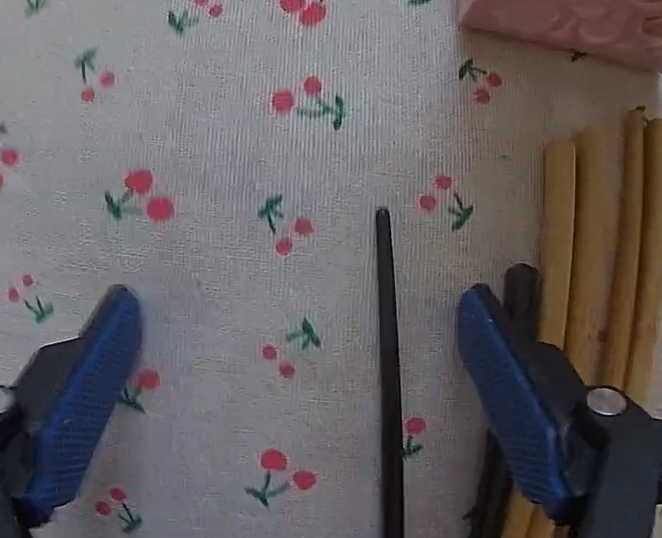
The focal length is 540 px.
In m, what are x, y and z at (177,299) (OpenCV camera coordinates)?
(-0.035, 0.008, 0.121)

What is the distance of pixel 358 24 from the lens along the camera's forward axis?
4.88 inches

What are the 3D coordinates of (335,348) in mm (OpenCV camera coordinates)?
(1, 18, 124)

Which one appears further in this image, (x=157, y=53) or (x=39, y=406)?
(x=157, y=53)

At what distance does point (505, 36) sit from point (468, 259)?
0.06 metres

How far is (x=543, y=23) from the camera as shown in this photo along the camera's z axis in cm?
11.6

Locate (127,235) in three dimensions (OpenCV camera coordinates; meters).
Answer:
(-0.047, -0.007, 0.120)

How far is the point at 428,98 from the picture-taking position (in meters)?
0.13

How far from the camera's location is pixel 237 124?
122 millimetres

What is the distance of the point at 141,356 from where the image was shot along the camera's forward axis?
12.0 cm

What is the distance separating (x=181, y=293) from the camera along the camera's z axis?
12.1 centimetres

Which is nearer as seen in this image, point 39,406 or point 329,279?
point 39,406

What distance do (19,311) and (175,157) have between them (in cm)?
5.5

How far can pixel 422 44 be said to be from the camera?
125 millimetres

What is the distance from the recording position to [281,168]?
0.12 metres

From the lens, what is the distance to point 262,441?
123 millimetres

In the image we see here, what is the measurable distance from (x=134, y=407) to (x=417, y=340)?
0.07 metres

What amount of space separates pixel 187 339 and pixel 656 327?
11.9cm

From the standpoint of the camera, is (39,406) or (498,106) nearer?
(39,406)

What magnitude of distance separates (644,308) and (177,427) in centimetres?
12.0

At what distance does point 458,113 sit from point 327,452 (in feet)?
0.29
